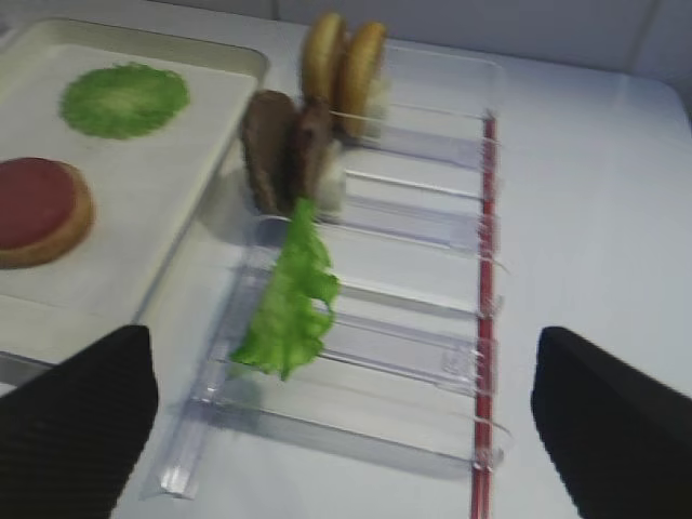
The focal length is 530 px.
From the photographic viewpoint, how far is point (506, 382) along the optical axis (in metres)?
0.347

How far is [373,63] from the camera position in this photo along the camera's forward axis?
418mm

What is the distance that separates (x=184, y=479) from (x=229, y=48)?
0.410 meters

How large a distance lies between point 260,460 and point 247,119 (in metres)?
0.218

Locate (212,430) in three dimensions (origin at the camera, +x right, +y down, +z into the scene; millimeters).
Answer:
(-81, 112, 315)

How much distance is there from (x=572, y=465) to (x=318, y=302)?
199 mm

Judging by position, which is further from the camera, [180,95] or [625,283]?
[180,95]

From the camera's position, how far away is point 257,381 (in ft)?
1.105

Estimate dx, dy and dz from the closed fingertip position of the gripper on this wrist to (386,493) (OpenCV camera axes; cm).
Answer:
(2.1, 10.8, 18.0)

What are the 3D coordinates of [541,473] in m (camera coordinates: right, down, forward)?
(0.113, 0.135, 0.312)

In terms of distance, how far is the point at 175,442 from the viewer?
31.0cm

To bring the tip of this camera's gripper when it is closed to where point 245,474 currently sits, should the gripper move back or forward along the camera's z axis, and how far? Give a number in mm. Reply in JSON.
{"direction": "forward", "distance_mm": 182}

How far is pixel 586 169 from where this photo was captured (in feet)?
1.596

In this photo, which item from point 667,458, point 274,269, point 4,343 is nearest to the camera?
point 667,458

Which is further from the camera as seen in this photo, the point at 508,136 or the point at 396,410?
the point at 508,136

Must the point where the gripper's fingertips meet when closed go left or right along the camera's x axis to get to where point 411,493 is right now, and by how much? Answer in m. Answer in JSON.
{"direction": "right", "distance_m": 0.035}

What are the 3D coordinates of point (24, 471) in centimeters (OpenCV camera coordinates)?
(-4.6, 3.2, 7.5)

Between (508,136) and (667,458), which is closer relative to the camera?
(667,458)

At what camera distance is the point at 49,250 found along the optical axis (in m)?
0.378

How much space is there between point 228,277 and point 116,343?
285 mm

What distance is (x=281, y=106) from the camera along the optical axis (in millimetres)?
392

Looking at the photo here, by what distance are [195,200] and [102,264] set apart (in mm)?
87

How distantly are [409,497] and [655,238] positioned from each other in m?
0.296

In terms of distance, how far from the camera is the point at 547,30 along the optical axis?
57.6cm

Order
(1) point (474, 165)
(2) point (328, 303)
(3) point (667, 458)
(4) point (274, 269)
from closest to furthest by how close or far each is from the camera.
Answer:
(3) point (667, 458) < (2) point (328, 303) < (4) point (274, 269) < (1) point (474, 165)

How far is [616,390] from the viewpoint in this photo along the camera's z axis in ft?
0.292

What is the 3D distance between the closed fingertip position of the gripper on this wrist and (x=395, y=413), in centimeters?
22.4
